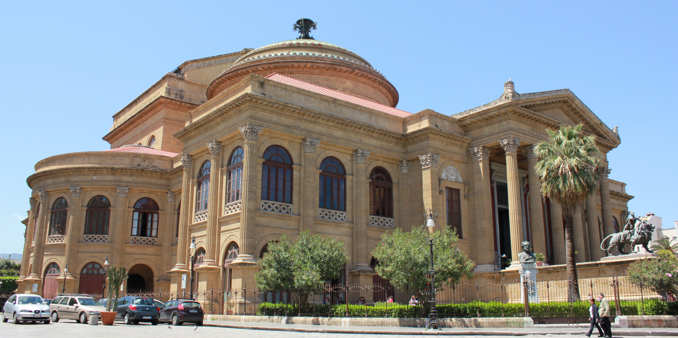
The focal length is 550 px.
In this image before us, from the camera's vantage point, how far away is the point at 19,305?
22.4 m

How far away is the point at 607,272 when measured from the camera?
2467cm

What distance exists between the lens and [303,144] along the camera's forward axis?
2917cm

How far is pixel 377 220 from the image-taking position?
1256 inches

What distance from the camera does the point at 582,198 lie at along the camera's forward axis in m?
25.5

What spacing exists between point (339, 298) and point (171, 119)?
22.2 meters

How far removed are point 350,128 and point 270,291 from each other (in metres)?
11.1

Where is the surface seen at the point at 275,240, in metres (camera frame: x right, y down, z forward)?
(-3.13, 3.56, 27.34)

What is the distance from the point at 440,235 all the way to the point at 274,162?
950 centimetres

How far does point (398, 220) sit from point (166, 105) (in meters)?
21.0

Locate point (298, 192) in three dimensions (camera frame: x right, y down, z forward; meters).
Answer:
(-2.08, 1.20, 28.69)

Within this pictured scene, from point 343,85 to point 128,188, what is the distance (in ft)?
52.9

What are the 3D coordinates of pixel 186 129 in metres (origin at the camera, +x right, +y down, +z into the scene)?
(-8.80, -2.29, 31.78)

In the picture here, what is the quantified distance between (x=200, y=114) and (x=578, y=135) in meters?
20.3

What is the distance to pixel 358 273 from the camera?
29016 millimetres

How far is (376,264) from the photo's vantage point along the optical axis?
27.2 m

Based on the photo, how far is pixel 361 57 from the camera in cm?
4091

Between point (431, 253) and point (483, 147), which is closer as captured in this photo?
point (431, 253)

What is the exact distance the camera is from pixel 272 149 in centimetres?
2833

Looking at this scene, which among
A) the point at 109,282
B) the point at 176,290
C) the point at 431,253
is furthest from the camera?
the point at 176,290

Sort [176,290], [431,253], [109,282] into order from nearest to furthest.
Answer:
[431,253] → [109,282] → [176,290]

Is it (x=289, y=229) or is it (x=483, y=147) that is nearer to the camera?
(x=289, y=229)

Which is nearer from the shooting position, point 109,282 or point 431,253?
point 431,253
